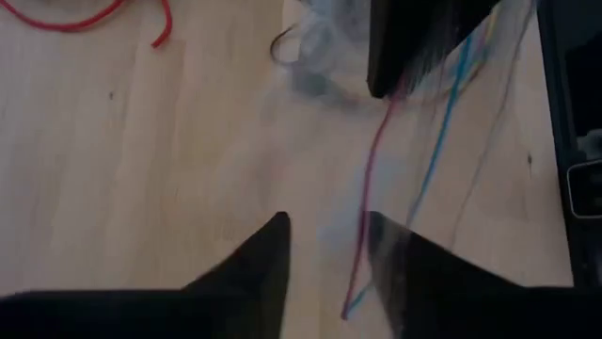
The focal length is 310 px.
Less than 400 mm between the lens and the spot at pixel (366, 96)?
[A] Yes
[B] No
[A] Yes
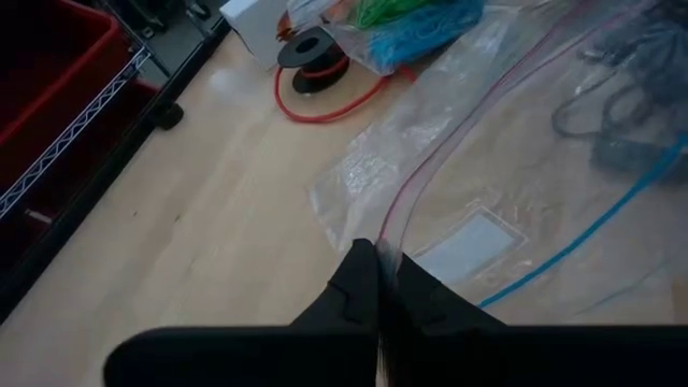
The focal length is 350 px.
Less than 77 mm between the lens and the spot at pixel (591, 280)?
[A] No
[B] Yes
[A] No
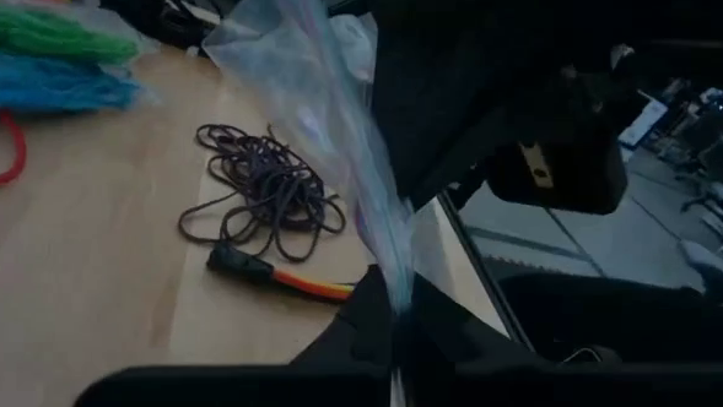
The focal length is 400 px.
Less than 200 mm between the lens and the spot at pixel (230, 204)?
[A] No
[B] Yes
[A] No
